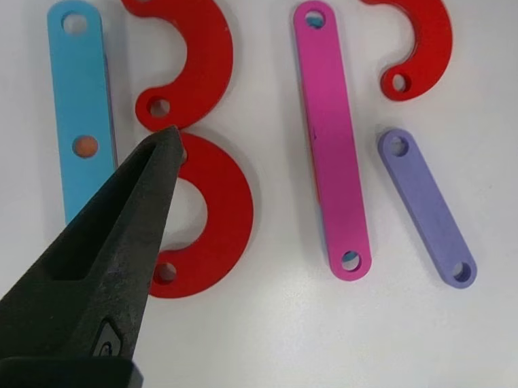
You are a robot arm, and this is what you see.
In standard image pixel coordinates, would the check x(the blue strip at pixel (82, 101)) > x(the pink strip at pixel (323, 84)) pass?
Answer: no
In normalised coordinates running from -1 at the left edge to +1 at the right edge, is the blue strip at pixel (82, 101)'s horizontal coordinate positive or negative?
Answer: negative
